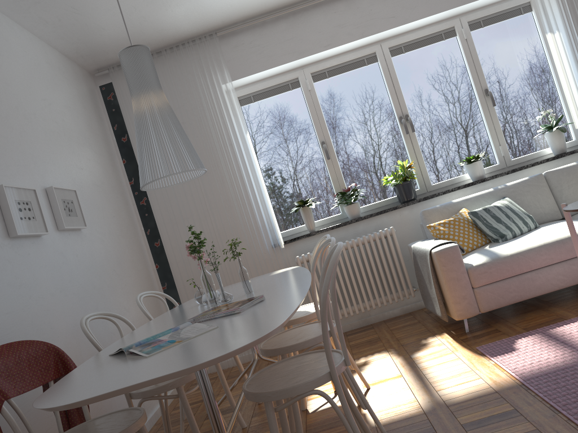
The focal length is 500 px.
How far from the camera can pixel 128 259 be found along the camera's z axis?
4035mm

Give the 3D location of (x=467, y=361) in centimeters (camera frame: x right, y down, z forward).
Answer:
(101, 78, 284)

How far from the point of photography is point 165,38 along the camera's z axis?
4.29m

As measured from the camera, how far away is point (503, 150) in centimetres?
461

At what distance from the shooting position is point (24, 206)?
8.86 feet

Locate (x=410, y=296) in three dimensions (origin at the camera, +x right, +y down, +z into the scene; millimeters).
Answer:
(1074, 631, 4442)

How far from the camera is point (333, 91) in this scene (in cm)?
472

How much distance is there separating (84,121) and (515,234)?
343 centimetres

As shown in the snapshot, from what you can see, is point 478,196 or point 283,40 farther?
point 283,40

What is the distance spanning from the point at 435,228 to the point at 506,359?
131cm

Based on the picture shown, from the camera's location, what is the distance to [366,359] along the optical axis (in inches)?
137

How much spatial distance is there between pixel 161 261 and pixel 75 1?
2.21 meters

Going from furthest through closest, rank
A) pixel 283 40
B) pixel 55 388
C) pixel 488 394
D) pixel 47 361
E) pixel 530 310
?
1. pixel 283 40
2. pixel 530 310
3. pixel 488 394
4. pixel 47 361
5. pixel 55 388

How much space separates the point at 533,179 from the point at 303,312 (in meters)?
2.34

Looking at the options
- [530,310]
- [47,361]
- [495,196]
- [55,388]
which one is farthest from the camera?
[495,196]

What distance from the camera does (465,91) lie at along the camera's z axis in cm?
467

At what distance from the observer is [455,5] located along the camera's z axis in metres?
4.41

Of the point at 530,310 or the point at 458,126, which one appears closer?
the point at 530,310

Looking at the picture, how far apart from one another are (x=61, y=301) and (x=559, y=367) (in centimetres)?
264

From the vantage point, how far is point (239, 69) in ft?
14.8

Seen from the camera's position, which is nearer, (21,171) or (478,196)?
(21,171)

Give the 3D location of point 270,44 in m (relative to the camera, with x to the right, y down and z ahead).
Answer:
(-0.17, -1.62, 4.48)

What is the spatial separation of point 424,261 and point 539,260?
0.74 metres
